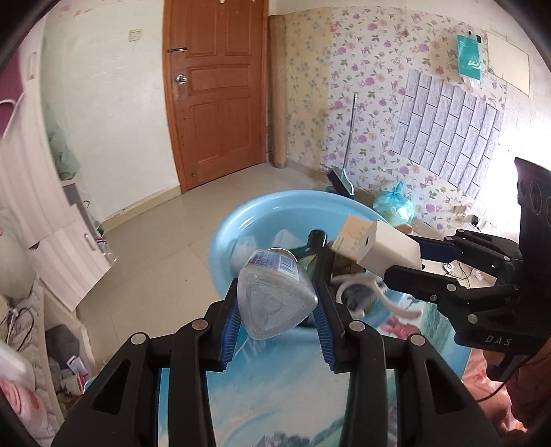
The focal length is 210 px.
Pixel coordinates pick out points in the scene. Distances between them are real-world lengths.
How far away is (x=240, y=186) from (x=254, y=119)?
0.619m

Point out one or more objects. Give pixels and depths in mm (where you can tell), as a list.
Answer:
- blue basin (240, 213): 305 mm
- door (216, 92): 1276 mm
- clear bottle (275, 295)
- wallpaper (362, 86): 1064 mm

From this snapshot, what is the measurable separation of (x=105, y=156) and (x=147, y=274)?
81.5 cm

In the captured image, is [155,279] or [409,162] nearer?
[155,279]

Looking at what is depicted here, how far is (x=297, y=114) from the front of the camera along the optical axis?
1.567 metres

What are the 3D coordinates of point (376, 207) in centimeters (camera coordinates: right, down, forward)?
(63.0, -14.4, 123.3)

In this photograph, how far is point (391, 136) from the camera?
3.655 feet

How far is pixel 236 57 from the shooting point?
1.183 metres

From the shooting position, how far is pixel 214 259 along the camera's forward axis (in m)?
0.237

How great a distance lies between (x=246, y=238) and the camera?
0.300 metres

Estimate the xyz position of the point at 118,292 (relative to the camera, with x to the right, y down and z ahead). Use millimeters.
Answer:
(-825, 324, 846)

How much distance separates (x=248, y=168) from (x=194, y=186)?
1.772 feet

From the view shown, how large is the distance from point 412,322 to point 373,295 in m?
0.149

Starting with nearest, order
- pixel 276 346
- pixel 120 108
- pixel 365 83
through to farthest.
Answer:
pixel 276 346, pixel 120 108, pixel 365 83

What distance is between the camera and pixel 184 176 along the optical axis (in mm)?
1481

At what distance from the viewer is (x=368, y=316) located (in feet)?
0.593

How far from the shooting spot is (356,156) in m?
1.376

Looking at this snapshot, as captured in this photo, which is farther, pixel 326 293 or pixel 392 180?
pixel 392 180
